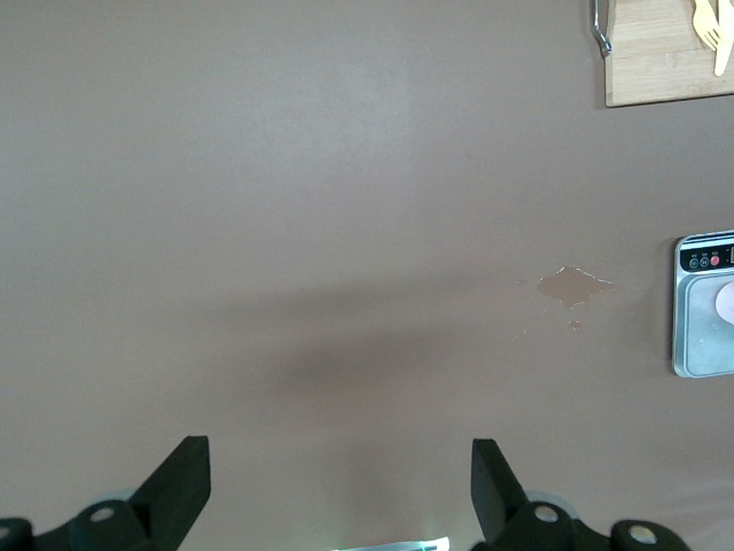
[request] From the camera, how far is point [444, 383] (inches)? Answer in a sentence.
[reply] Point [444, 383] has a depth from the camera of 24.7 inches.
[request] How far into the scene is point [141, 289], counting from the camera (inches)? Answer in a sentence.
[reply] The camera sees point [141, 289] at a depth of 22.7 inches.
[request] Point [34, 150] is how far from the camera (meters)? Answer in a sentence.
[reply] The z-distance from the camera to point [34, 150] is 0.535 meters.
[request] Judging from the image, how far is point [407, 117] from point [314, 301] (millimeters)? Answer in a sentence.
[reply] Taking depth into account, point [407, 117] and point [314, 301] are 263 millimeters apart.
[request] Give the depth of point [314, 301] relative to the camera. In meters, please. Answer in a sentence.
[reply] Point [314, 301] sits 0.592 meters from the camera.
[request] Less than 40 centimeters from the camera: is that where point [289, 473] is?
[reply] no
